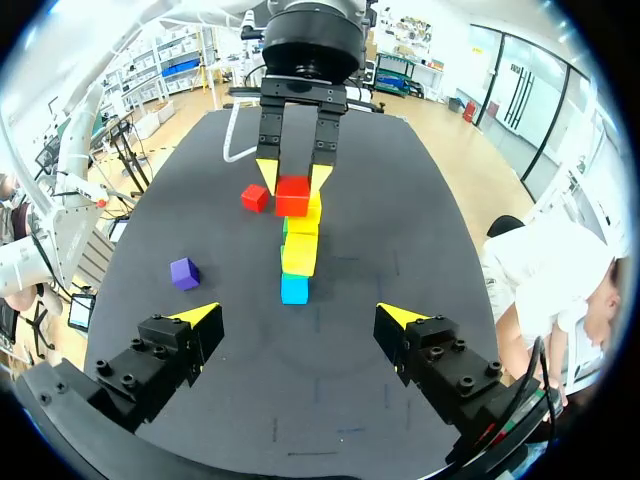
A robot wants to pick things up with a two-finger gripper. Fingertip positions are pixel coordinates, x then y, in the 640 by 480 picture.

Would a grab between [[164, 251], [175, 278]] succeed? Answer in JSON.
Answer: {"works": false, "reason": "finger_hits_object"}

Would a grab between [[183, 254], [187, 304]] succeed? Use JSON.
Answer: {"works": true}

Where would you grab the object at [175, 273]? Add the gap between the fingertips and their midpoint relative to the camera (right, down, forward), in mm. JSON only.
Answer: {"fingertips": [[177, 258], [196, 301]], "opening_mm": 78, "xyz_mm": [-167, 63, 254]}

